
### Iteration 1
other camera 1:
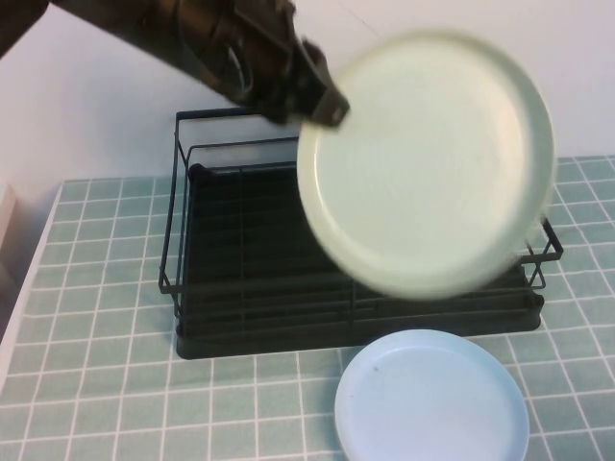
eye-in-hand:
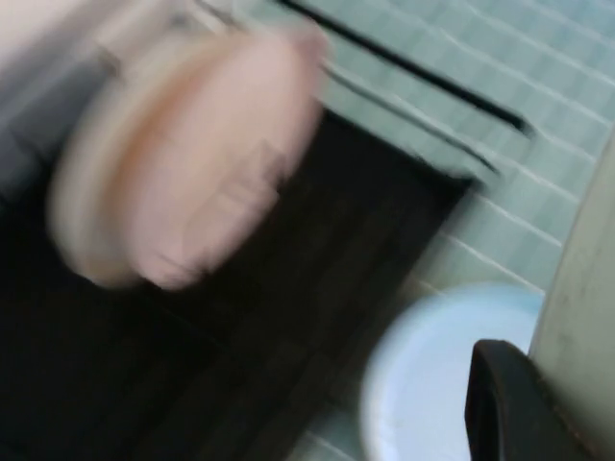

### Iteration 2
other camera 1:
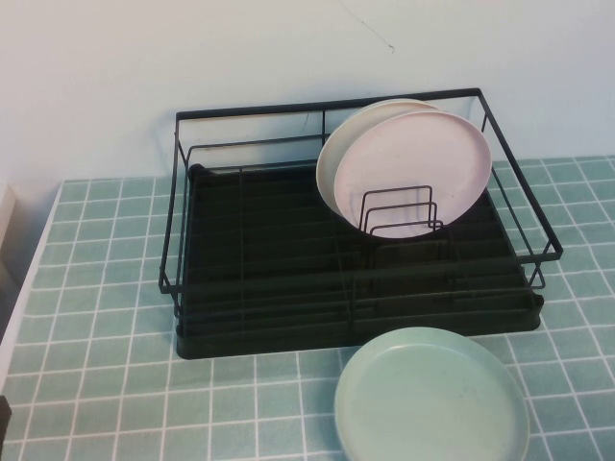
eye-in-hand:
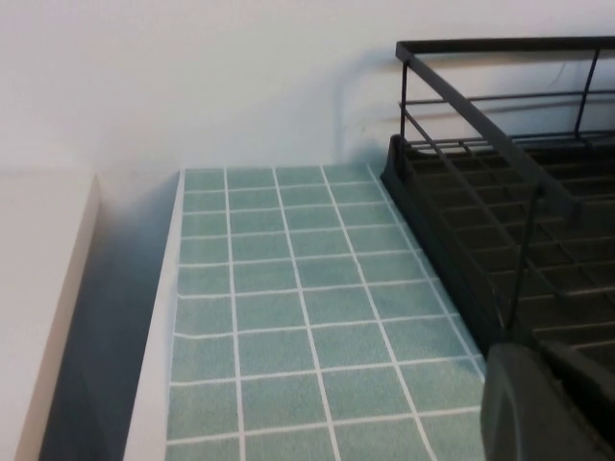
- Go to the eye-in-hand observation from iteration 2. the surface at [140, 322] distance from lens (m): 0.720
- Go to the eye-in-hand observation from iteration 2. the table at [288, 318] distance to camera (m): 0.406
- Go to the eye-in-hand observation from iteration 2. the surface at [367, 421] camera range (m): 0.327
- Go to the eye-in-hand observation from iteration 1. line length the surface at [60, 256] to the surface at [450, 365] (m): 0.314
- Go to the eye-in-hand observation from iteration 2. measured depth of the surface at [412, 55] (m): 0.497
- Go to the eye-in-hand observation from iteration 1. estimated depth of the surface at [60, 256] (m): 0.467
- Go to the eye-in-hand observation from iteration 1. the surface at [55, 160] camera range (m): 0.502
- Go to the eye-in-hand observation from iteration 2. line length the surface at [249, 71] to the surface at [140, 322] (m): 0.339
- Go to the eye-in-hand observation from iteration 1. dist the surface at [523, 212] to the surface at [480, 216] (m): 0.041
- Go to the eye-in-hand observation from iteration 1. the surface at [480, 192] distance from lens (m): 0.521
